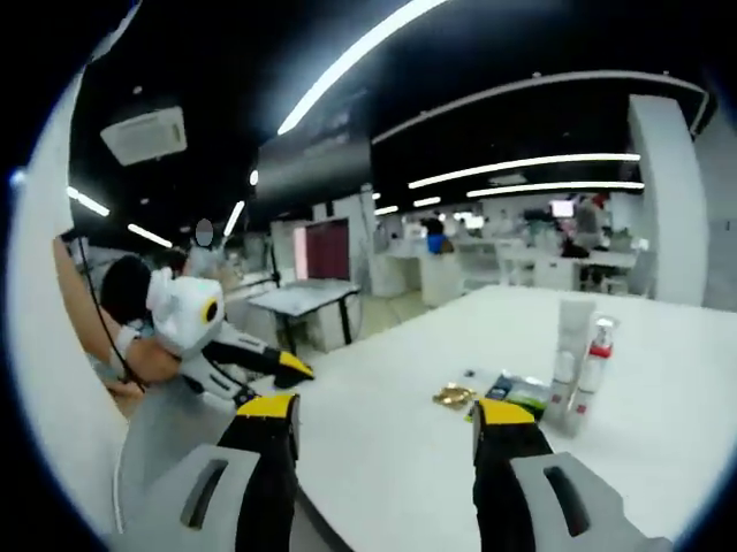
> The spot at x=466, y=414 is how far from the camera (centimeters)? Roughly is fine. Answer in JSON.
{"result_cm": 34}
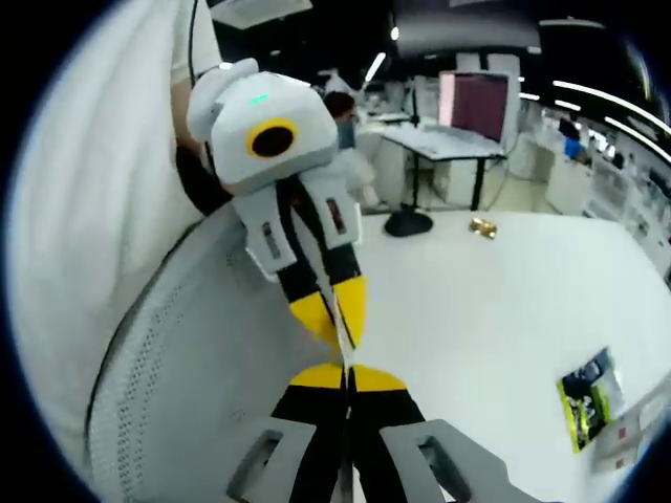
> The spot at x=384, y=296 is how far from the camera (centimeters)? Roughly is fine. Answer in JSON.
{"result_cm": 31}
